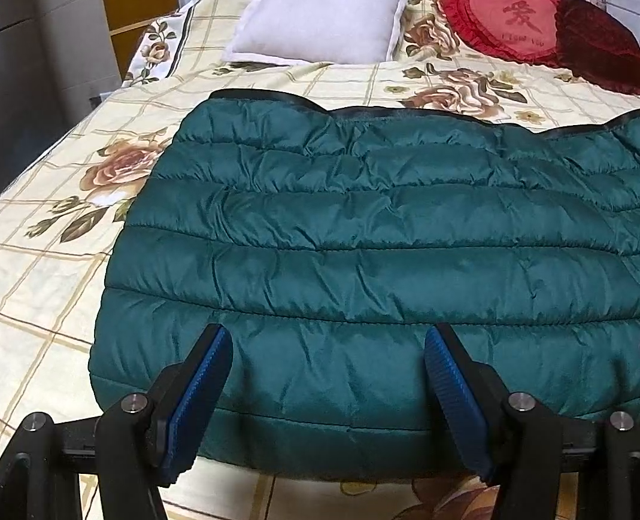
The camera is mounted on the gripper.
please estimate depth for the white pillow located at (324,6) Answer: 69.4 cm
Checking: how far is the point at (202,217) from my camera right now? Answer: 19.3 cm
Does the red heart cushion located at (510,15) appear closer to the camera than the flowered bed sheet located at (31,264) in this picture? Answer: no
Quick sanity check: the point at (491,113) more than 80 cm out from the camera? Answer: no
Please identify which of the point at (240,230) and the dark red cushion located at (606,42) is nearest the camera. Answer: the point at (240,230)
